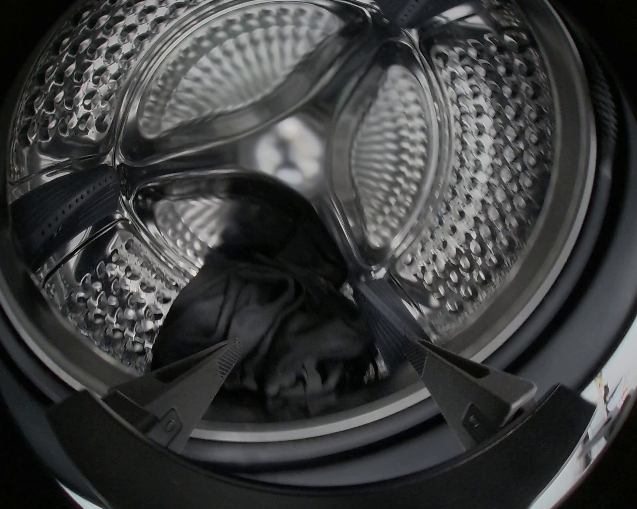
> depth of point (x=381, y=396)
Give it in m. Digits only.
0.100
> Compute the depth of the dark crumpled garment at (x=266, y=319) in camera coordinates. Give it in m. Digits only.
0.149
> From where this photo was taken, how far away is point (x=191, y=154) in m? Digits only.
0.156
> How far away from the viewer does point (x=264, y=284) sit in m? Digits only.
0.174
